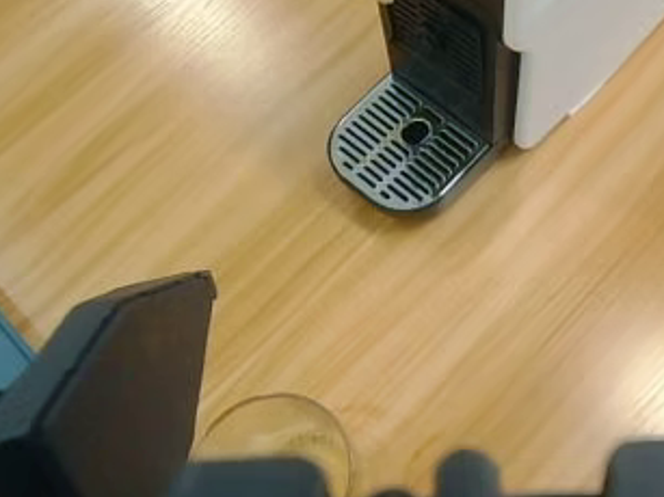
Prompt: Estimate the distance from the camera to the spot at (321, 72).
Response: roughly 46.2 cm

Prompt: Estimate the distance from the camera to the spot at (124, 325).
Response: roughly 9.8 cm

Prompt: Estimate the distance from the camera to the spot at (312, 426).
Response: roughly 36.2 cm

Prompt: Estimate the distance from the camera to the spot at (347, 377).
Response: roughly 37.0 cm

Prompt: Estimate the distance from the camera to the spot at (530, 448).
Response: roughly 33.1 cm

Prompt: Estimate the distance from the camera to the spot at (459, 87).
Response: roughly 36.9 cm

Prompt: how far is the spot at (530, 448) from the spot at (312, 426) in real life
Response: roughly 12.3 cm

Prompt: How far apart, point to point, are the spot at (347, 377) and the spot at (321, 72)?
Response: roughly 21.4 cm

